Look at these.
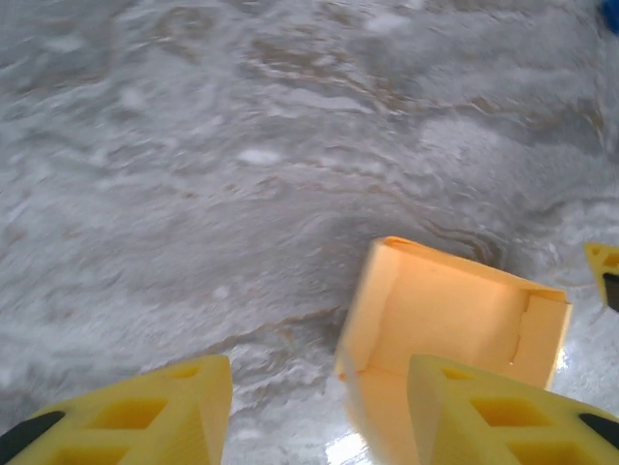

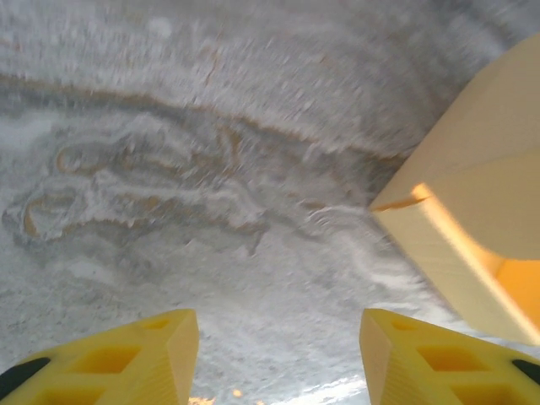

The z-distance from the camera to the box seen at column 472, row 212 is 13.3 cm.
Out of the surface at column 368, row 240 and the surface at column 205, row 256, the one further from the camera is the surface at column 368, row 240.
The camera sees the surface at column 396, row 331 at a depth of 7.5 cm.
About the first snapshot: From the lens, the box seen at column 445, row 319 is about 31.6 cm away.
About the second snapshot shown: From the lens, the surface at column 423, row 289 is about 19.7 cm away.
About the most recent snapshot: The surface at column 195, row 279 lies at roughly 14.8 cm from the camera.
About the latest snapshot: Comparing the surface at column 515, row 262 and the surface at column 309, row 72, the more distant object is the surface at column 515, row 262.
